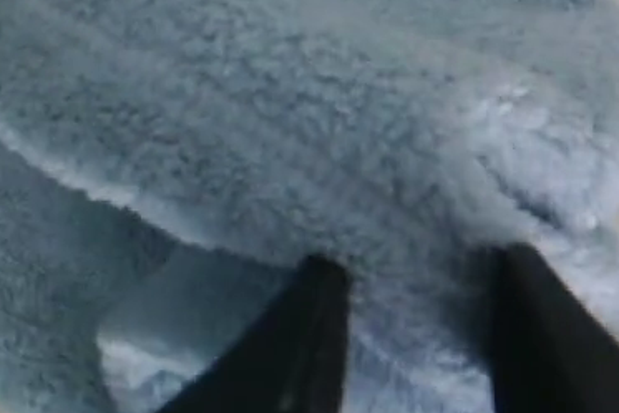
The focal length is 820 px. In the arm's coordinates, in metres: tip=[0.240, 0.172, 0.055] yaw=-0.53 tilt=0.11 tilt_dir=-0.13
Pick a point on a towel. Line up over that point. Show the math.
Towel: at (233, 9)
Going straight down, the gripper lands at: (426, 300)
Offset right in the picture ≈ -0.029 m
Offset up in the picture ≈ 0.040 m
Picture right, in the arm's axes = (cos(yaw), sin(yaw)) = (cos(-0.53), sin(-0.53)) = (0.863, -0.506)
Picture up, in the arm's axes = (-sin(yaw), cos(yaw)) = (0.506, 0.863)
Move = offset right · picture right + offset up · picture up = -0.029 · (0.863, -0.506) + 0.040 · (0.506, 0.863) = (-0.005, 0.049) m
Goal = tip + move = (0.240, 0.172) + (-0.005, 0.049) = (0.235, 0.221) m
Distance to move = √((-0.005)² + 0.049²) = 0.049 m
Lined up already (within 0.02 m)? 0.049 ≥ 0.02, so no
